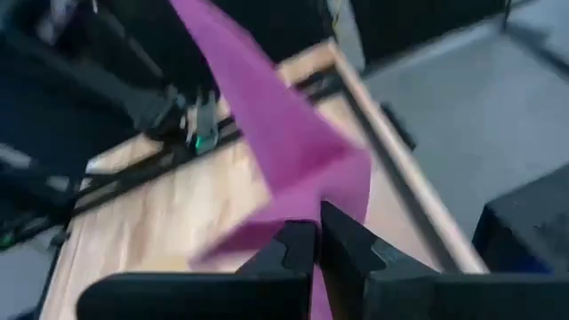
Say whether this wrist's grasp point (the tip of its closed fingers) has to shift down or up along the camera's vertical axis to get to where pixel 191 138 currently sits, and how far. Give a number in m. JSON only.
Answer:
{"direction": "up", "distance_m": 0.072}

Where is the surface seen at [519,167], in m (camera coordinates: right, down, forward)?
(0.878, 0.020, 1.070)

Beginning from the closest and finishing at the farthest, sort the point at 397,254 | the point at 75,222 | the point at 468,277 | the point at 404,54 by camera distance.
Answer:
1. the point at 468,277
2. the point at 397,254
3. the point at 75,222
4. the point at 404,54

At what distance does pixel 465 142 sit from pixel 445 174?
17.7 centimetres

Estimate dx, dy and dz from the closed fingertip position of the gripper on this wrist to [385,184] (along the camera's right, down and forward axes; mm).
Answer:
(145, 16, 338)

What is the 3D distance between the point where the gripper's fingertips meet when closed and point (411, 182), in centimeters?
36.0

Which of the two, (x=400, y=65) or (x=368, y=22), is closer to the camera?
(x=368, y=22)

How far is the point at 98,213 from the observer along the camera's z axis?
0.686 meters

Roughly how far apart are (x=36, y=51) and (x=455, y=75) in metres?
1.588

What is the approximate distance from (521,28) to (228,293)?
1.942m

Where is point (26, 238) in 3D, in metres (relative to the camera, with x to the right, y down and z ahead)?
(-0.664, 0.196, 0.731)

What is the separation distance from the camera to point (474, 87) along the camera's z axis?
1336 mm

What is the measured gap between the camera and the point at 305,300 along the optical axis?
35 mm

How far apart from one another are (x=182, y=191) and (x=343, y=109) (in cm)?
37.6

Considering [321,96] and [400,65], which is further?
[400,65]

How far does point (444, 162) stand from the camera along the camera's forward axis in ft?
3.916

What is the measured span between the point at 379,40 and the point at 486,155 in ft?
2.423

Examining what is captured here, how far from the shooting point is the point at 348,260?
6.7 cm

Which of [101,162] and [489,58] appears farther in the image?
[489,58]

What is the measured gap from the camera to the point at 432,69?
1.487 m

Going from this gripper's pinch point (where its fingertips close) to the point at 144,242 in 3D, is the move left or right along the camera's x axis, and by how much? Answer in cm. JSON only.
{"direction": "left", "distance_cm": 29.4}

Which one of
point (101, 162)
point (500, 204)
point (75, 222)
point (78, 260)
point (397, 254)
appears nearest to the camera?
point (397, 254)

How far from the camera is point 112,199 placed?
27.30 inches

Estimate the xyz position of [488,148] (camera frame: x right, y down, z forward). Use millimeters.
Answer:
(820, -54, 1154)

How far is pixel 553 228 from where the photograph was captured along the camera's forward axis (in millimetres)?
456

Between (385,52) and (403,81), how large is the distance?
0.181m

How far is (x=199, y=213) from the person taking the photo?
0.561 m
